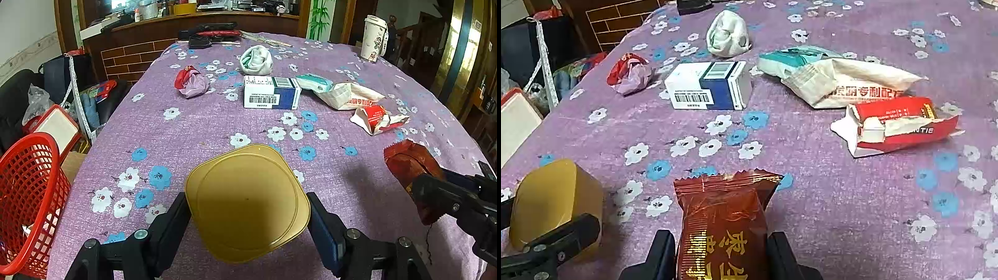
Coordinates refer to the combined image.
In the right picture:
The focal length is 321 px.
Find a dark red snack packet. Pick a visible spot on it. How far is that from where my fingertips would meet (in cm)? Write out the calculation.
Where the fingertips would meet: pixel (720, 244), depth ≈ 12.9 cm
Dark red snack packet: pixel (722, 245), depth ≈ 10.4 cm
Forward = object depth - fingertip depth = 10.4 - 12.9 = -2.5 cm
Right of the fingertips ≈ 0.0 cm
Down from the fingertips ≈ -0.7 cm
Straight-line distance = √(forward² + right² + down²) = √((-2.5)² + 0.0² + (-0.7)²) = 2.6 cm
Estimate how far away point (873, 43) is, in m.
0.349
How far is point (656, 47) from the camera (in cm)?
47.0
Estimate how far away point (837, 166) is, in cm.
22.2
